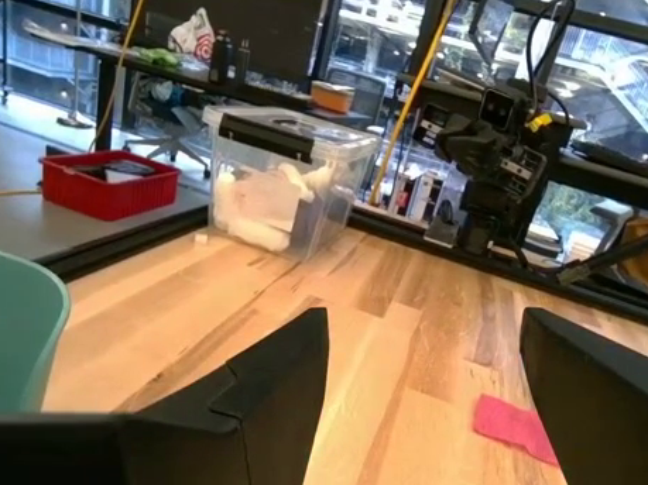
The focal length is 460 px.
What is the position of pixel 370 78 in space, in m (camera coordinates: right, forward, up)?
(0.338, 3.238, 1.167)

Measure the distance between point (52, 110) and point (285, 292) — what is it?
14.212 feet

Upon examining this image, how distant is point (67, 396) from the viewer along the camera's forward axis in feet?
0.99

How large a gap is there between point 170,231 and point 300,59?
3058 millimetres

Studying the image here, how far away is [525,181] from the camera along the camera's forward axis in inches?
21.71

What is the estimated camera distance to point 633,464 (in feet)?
0.20

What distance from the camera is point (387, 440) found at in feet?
1.04

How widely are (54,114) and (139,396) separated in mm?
4363

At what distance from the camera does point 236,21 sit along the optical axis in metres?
3.45

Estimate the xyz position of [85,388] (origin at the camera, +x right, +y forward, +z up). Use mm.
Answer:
(-154, 312, -95)

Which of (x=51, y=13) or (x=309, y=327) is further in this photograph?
(x=51, y=13)

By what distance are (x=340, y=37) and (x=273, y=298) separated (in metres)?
3.15

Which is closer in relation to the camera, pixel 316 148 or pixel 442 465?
pixel 442 465

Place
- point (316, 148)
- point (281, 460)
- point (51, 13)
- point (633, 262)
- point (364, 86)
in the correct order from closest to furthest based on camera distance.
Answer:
point (281, 460) → point (316, 148) → point (633, 262) → point (364, 86) → point (51, 13)

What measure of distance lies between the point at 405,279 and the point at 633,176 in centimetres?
76.1

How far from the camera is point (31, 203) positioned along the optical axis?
2500 millimetres

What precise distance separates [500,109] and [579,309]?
362 mm

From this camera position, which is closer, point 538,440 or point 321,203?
point 538,440

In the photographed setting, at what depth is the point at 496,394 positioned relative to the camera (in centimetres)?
39.5

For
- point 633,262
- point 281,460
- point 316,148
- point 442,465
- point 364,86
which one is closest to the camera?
point 281,460

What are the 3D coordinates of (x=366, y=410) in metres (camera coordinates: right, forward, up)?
(0.033, 0.344, -0.128)

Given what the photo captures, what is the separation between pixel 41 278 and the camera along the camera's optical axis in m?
0.21

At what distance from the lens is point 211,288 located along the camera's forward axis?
48.4 centimetres
